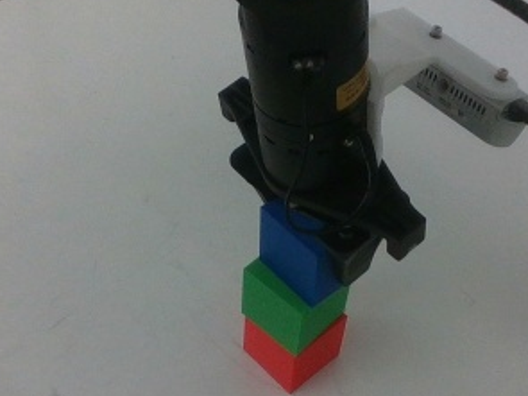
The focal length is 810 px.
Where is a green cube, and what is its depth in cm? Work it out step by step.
Location: (296, 321)
Opposite edges: (242, 296), (330, 324)
Apparent span = √((330 - 242)² + (324 - 296)²) = 92 px
Real span ≈ 6.0 cm
Depth = focal length · real span / apparent span = 810 · 6.0 / 92 = 52.8 cm
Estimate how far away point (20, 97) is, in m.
0.71
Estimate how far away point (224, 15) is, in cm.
80.3
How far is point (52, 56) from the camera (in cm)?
74.3
